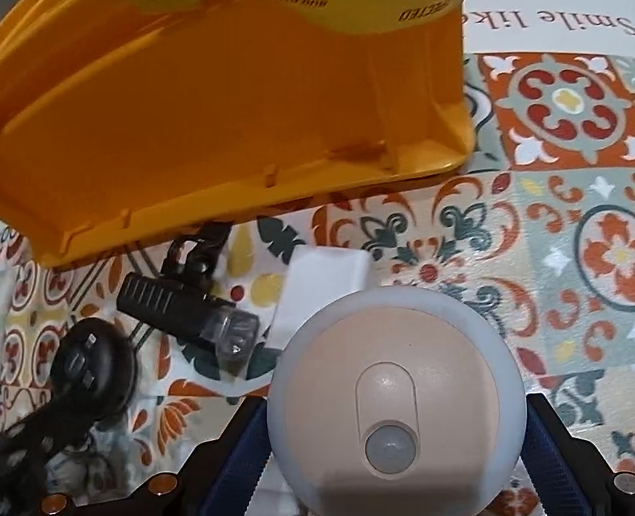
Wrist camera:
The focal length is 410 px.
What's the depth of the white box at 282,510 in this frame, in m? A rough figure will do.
About 0.15 meters
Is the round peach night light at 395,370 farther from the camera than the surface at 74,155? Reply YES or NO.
NO
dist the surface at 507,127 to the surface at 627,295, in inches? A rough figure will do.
About 4 inches
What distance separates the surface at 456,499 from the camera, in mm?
About 78 millimeters
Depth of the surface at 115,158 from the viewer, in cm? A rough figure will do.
About 18 centimeters
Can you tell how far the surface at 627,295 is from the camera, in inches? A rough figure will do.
About 6 inches
